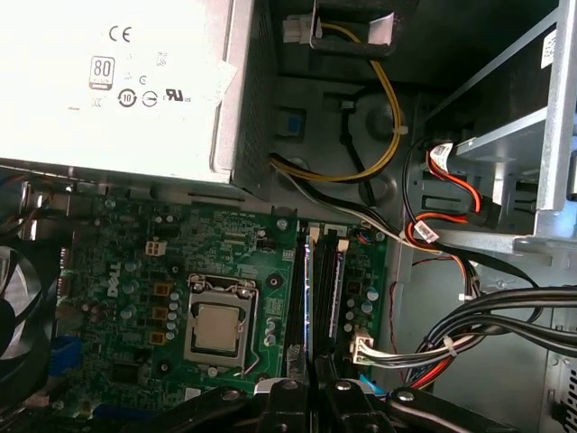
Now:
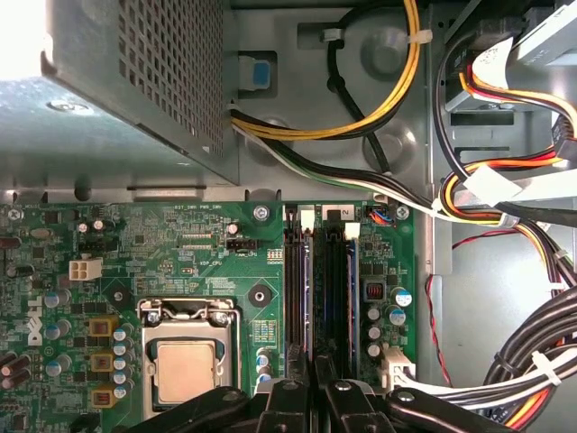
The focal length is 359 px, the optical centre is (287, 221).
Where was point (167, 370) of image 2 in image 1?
[204, 324]
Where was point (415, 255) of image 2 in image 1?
[385, 267]
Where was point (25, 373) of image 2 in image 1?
[104, 315]
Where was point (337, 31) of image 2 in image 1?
[351, 102]
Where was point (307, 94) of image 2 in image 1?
[325, 143]
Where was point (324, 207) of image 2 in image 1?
[326, 225]
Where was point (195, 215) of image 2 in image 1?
[235, 219]
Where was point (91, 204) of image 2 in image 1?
[163, 202]
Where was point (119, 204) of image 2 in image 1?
[182, 205]
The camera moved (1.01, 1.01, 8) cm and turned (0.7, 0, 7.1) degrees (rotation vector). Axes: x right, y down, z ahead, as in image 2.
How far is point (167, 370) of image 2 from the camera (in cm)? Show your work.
In image 1: (204, 324)
Lens distortion: small
With the camera's turn undone = (204, 324) rotated by (-0.7, 0, -7.1) degrees = (217, 338)
Parallax in x = 217 − 167 = 50 px
Pixels from centre = 217 − 287 = -70 px
Depth = (focal length × move right − pixels from centre × move ahead) ÷ parallax = (359 × 1.01 − (-70) × 8) ÷ 50 = (362.59 − (-560)) ÷ 50 = 922.59 ÷ 50 = 18.5 cm
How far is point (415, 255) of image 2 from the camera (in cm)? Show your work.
In image 1: (385, 267)
Lens distortion: small
With the camera's turn undone = (385, 267) rotated by (-0.7, 0, -7.1) degrees = (390, 259)
Parallax in x = 390 − 415 = -25 px
Pixels from centre = 390 − 287 = 103 px
Depth = (focal length × move right − pixels from centre × move ahead) ÷ parallax = (359 × 1.01 − 103 × 8) ÷ (-25) = (362.59 − 824) ÷ (-25) = -461.41 ÷ (-25) = 18.5 cm
